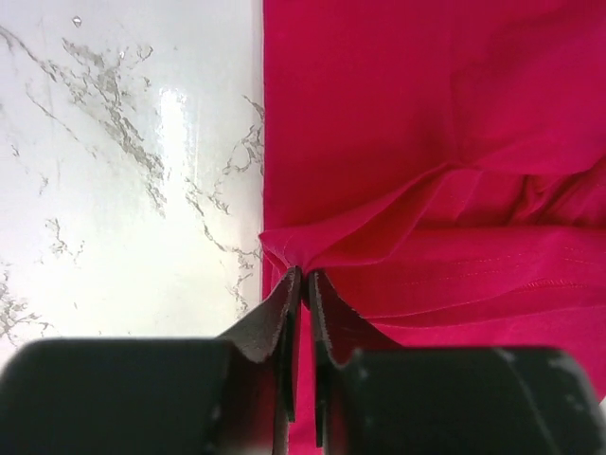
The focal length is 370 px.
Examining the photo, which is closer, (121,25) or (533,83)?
(121,25)

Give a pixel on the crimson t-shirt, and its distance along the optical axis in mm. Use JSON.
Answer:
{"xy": [425, 122], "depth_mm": 173}

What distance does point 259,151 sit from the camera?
0.565 feet

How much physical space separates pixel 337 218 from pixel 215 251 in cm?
6.5

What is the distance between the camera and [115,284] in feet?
0.63

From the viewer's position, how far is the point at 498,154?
0.17 meters

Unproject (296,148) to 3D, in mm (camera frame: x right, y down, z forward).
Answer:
(-5, -37, 170)

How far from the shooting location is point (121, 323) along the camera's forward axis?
0.670 ft

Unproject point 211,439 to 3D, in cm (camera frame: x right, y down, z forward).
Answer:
(-0.8, 1.8, 3.1)

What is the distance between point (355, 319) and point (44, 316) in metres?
0.19

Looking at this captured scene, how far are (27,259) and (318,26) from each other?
0.18 m

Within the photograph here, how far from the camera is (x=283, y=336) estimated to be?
8.3 cm

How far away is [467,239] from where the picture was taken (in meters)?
0.19

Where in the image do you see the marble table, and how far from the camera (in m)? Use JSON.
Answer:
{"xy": [175, 108], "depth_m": 0.159}

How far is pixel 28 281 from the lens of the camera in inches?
7.33

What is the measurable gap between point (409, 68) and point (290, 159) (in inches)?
2.61

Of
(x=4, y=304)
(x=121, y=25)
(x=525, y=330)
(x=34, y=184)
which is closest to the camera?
(x=121, y=25)

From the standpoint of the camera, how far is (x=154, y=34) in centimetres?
14.6

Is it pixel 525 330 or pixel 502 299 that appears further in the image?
pixel 525 330
